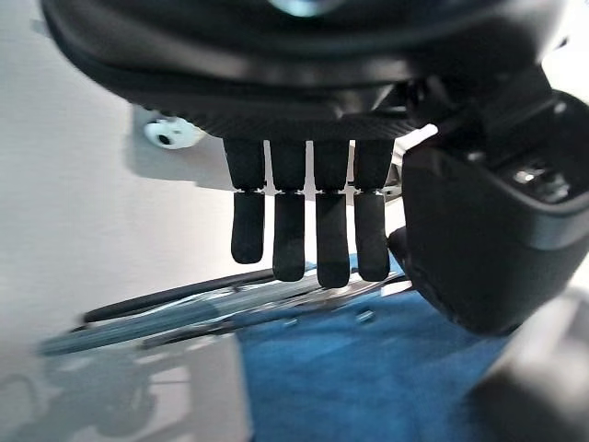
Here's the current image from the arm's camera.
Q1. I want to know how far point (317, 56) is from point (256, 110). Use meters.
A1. 0.021

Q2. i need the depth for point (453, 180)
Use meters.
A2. 0.063

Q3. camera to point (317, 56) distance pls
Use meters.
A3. 0.047

